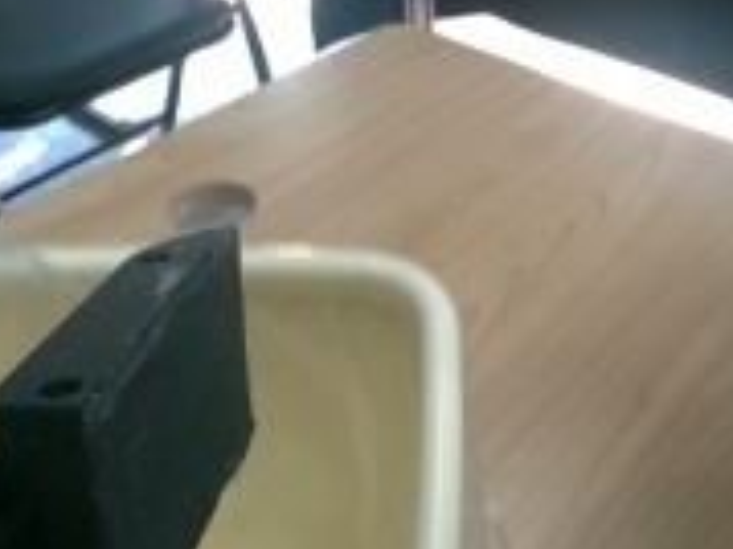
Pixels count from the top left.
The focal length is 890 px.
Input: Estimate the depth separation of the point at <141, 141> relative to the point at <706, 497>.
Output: About 1291 millimeters.
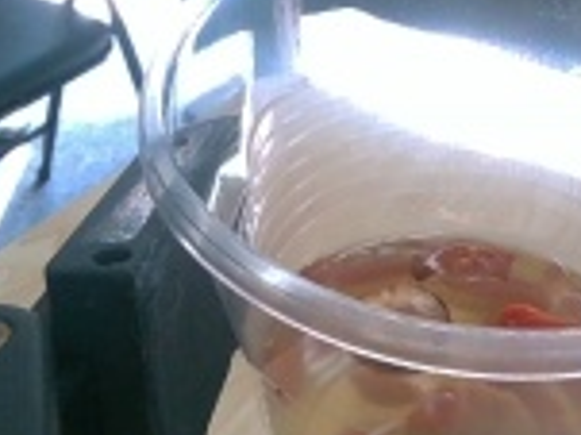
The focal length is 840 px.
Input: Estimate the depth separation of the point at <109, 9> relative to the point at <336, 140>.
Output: About 1063 millimeters.
